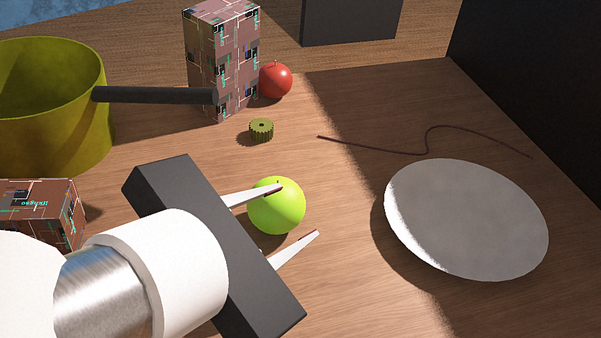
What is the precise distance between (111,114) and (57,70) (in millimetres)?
128

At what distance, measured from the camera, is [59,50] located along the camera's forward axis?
0.74m

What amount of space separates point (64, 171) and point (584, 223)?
0.72 meters

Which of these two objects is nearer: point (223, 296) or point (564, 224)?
point (223, 296)

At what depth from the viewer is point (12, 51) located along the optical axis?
0.72 meters

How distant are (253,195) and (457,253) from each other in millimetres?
365

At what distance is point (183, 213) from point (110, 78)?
230.9 cm

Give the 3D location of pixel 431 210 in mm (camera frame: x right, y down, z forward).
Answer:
(180, 58, 685)

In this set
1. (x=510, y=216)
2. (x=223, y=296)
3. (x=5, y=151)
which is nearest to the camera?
(x=223, y=296)

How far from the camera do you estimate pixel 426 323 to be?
1.843 feet

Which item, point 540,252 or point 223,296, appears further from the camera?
point 540,252

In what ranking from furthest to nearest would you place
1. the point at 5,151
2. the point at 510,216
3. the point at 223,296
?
the point at 510,216, the point at 5,151, the point at 223,296

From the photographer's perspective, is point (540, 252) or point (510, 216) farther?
point (510, 216)

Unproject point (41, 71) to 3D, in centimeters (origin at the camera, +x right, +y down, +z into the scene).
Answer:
(-39.6, -14.9, 76.0)

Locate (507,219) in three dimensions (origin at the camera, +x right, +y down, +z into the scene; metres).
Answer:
(0.283, 0.069, 0.681)

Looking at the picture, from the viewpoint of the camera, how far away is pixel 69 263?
8.92 inches

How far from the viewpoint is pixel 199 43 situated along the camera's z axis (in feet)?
2.35

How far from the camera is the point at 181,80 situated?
241.4cm

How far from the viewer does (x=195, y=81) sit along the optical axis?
0.77 meters

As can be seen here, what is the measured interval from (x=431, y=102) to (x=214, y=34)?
407 mm

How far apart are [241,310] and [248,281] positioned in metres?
0.02

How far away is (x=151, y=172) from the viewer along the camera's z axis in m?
0.31

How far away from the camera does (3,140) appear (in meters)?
0.61
